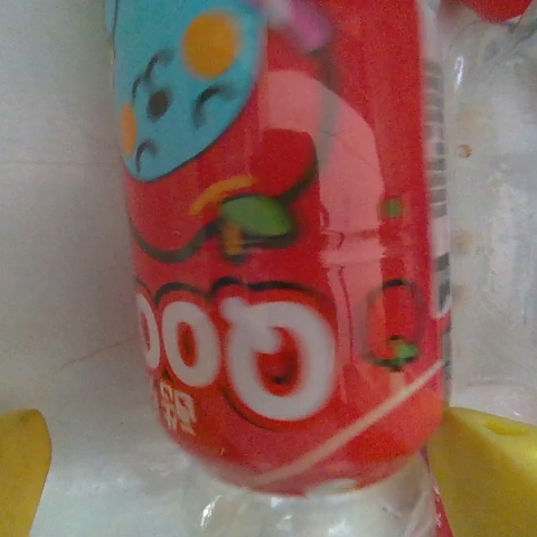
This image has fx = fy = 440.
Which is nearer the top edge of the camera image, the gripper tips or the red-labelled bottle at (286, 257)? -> The red-labelled bottle at (286, 257) is nearer the top of the camera image than the gripper tips.
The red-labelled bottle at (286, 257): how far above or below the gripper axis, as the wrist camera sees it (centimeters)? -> Moving 4.6 cm up aligns it.
